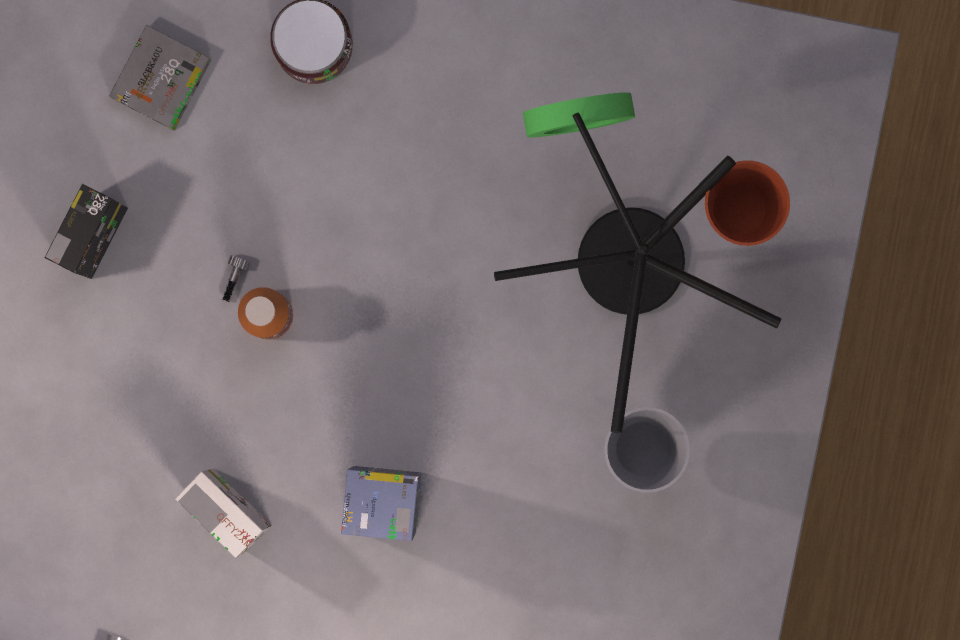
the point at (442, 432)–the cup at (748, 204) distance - 0.43 m.
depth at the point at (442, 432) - 3.72 m.
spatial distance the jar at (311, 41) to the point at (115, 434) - 0.47 m.
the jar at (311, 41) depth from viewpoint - 3.63 m.
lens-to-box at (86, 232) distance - 3.57 m.
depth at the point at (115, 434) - 3.72 m.
